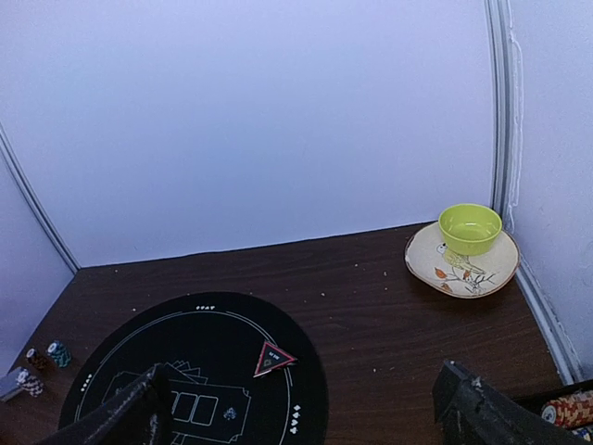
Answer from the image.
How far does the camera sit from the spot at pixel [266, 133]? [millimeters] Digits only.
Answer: 561
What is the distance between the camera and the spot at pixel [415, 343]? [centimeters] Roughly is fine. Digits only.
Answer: 40
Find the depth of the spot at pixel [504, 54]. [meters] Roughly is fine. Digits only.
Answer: 0.40
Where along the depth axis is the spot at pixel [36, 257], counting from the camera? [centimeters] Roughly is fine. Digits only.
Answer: 70
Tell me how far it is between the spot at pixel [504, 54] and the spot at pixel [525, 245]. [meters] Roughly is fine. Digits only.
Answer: 0.35
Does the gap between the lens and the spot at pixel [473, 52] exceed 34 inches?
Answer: no
